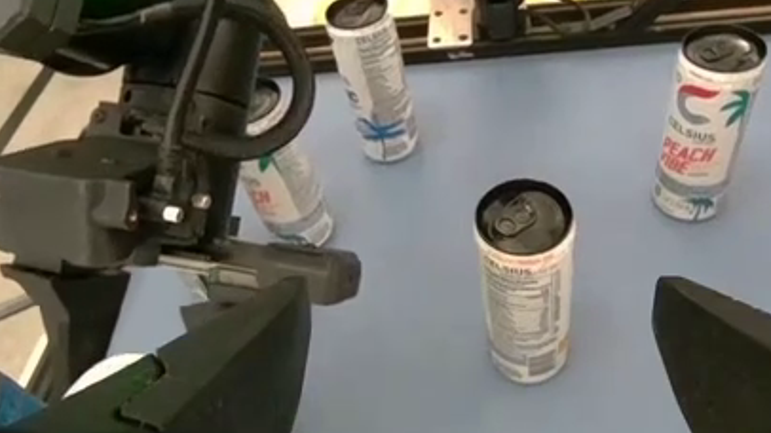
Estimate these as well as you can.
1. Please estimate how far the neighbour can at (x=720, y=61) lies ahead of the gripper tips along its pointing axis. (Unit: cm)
~32 cm
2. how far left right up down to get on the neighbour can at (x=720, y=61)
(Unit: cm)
right: 18 cm, up: 0 cm
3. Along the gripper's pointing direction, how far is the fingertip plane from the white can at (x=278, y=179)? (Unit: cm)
~36 cm
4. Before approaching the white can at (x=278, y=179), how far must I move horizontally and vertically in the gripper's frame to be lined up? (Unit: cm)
left: 13 cm, down: 9 cm
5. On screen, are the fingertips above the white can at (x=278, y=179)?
no
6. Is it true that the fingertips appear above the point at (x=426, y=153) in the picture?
no
